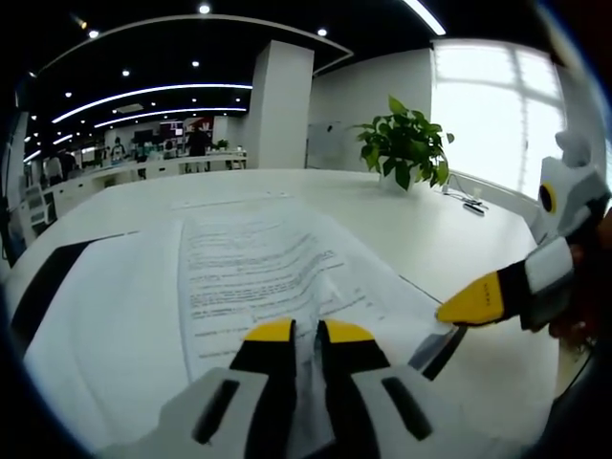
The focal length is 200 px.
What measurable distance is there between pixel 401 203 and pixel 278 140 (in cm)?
245.7

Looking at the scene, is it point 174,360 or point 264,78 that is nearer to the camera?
point 174,360

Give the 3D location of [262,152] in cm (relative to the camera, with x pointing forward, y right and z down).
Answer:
(252.9, -61.6, -103.8)

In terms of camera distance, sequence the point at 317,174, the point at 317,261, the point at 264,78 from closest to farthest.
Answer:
the point at 317,261, the point at 317,174, the point at 264,78

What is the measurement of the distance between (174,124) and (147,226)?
5020 mm

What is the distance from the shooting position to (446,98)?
5.147 ft

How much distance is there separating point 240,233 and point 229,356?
0.16m

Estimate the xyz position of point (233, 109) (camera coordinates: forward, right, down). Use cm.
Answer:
(532.9, -239.3, -386.1)

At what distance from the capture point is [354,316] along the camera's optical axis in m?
0.13

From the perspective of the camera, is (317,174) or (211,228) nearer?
(211,228)

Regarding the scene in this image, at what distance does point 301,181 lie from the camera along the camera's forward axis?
0.71 m

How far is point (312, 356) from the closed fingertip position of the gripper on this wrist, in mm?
22

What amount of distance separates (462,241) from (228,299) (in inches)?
15.43

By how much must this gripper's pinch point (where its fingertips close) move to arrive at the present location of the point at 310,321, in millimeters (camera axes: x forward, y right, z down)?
(6, -2, 1)

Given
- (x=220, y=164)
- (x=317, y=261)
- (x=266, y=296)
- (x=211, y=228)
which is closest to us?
(x=266, y=296)

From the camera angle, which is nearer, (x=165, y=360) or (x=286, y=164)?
(x=165, y=360)

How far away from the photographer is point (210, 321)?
0.360 feet

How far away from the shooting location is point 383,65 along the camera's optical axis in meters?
2.11

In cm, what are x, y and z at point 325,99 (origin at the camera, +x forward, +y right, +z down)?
(326.8, 33.2, -247.6)

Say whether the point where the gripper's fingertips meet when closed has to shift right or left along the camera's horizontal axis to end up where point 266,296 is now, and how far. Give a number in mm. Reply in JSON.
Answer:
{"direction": "left", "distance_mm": 34}

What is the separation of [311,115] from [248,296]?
4.26 m

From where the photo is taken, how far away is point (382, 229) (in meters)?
0.32

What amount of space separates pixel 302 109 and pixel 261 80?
762mm

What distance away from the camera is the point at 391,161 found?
2.024 ft

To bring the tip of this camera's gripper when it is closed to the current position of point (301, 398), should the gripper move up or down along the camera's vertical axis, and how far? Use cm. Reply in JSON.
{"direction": "down", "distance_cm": 2.7}

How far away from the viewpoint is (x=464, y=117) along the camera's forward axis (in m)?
1.46

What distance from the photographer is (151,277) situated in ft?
0.46
